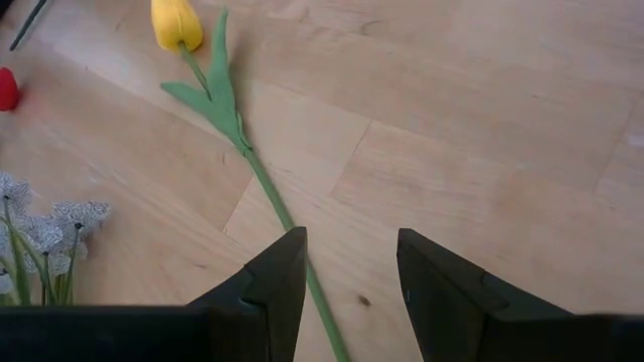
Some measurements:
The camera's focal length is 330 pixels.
Tell the distance of the fingers tips to the green stem seen at 338,346. Answer in metres. Number only.
0.06
Distance the end effector must still advance to draw level with the red tulip seen at 10,94? Answer in metres. Number only.
0.26
The red tulip seen at 10,94 sideways from the fingers: how far? Answer in metres. Number only. Use signs: + is left.
+0.35
